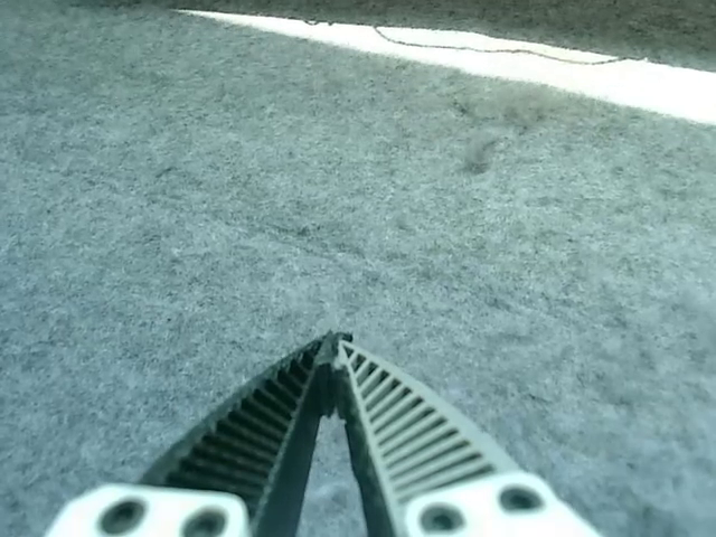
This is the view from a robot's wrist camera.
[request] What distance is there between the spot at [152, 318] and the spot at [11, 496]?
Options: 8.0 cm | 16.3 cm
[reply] 8.0 cm
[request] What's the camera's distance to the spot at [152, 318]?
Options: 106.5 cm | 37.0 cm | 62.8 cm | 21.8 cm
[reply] 21.8 cm
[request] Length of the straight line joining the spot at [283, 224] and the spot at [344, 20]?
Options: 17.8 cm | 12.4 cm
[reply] 17.8 cm
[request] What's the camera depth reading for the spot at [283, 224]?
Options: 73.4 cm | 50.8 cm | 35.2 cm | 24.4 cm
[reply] 24.4 cm
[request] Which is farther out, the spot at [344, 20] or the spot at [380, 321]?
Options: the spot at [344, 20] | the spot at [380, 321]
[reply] the spot at [344, 20]
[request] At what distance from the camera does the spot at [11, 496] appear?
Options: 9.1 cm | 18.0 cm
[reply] 18.0 cm
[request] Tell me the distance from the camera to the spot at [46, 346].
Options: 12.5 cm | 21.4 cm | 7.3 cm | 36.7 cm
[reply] 21.4 cm
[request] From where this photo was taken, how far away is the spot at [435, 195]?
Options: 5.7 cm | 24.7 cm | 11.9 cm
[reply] 24.7 cm
